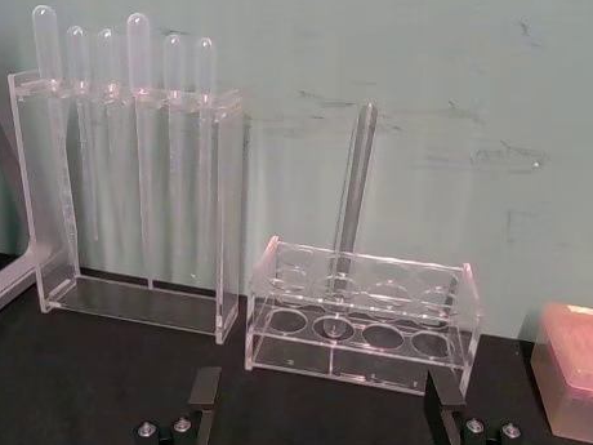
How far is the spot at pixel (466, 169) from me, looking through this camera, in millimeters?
approx. 376 millimeters
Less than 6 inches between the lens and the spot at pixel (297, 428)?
no
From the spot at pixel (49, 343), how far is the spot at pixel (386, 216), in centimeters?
approx. 27.2 centimeters
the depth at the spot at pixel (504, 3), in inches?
approx. 12.9 inches
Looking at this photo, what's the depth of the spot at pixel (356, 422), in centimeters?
approx. 32.7 centimeters
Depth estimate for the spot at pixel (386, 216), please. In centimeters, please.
approx. 40.3 centimeters
